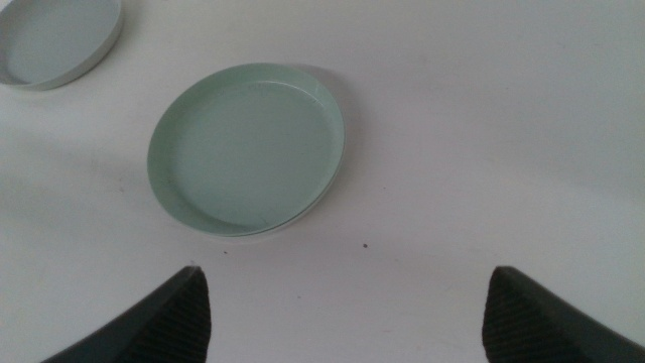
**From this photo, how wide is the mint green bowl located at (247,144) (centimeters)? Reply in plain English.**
Edge to edge, the mint green bowl located at (247,144) spans 18.5 centimeters.

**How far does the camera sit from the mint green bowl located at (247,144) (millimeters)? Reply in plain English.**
From the viewpoint of this photo, the mint green bowl located at (247,144) is 441 millimeters away.

